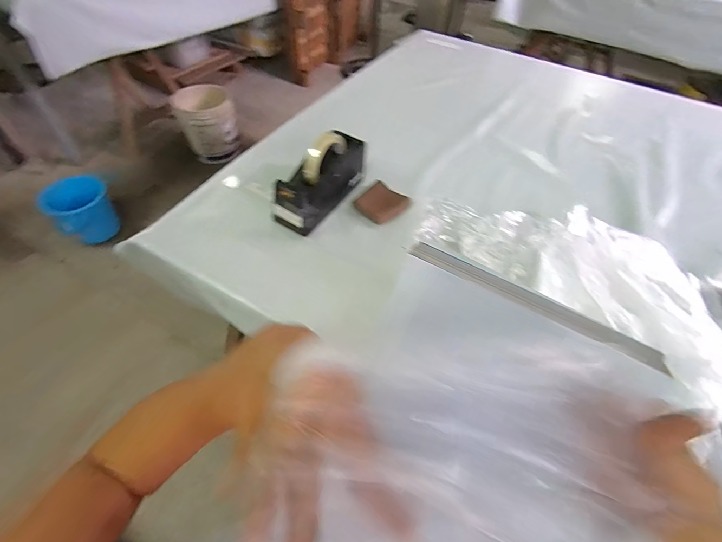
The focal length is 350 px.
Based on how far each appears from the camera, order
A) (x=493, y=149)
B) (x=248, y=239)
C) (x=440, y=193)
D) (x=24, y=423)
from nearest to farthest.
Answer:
(x=248, y=239)
(x=440, y=193)
(x=493, y=149)
(x=24, y=423)

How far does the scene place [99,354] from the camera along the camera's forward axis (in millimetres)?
1503

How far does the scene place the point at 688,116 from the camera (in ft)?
3.485

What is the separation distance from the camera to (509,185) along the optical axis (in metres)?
0.753

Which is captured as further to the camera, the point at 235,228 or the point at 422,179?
the point at 422,179

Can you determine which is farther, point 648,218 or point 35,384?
point 35,384

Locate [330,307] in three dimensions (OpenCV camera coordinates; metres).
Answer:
(-0.048, 0.057, 0.538)

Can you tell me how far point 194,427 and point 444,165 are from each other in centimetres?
71.0

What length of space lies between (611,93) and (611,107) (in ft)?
0.289

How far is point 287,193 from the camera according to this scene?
57.1 cm

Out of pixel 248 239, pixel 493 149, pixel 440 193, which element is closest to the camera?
pixel 248 239

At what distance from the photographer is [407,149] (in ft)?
2.658

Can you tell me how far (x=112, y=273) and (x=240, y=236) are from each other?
1.213 meters

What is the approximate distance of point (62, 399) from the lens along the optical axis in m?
1.427

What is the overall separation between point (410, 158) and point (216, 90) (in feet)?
6.373

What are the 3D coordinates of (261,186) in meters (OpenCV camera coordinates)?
(-0.201, -0.171, 0.698)

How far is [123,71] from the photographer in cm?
207.7

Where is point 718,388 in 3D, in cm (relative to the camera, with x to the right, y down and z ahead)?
(48.2, 15.8, 46.7)

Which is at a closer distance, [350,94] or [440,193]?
[440,193]

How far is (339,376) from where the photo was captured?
19.5 centimetres

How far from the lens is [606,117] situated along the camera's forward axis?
1.030m

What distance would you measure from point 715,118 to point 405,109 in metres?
0.963

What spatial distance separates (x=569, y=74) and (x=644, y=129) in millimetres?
337
